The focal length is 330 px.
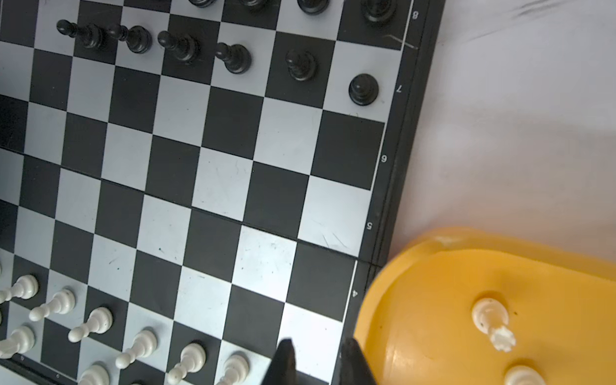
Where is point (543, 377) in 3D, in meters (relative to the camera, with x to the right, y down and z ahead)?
(0.129, 0.094, 0.185)

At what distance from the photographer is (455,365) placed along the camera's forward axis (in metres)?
0.20

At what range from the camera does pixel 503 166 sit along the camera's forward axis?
0.18 m

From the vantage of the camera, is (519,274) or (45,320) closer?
(519,274)

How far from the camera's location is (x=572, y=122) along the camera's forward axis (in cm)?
16.9

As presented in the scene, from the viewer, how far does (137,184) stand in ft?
0.73

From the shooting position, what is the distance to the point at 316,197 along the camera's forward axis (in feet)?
0.62

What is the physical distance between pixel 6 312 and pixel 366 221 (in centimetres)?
28.7

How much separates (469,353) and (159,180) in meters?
0.21

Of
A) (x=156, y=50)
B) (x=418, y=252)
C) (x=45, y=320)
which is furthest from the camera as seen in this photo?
(x=45, y=320)

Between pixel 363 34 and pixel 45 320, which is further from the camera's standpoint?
pixel 45 320

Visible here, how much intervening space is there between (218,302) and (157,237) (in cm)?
5.7

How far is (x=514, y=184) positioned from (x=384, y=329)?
10.8 cm

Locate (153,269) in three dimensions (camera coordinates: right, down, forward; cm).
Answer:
(-10.1, 4.7, 22.5)

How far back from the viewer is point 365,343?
14.5cm

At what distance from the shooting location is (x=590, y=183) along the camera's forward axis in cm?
17.0

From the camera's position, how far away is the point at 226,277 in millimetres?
211

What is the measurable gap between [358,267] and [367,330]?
0.05 metres

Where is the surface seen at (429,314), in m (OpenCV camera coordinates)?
(0.071, 0.066, 0.198)

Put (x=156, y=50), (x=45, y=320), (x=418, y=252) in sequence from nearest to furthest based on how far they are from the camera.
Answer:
(x=418, y=252)
(x=156, y=50)
(x=45, y=320)

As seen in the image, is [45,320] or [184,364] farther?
[45,320]

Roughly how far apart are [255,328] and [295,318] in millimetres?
27

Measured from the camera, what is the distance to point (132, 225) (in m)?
0.23
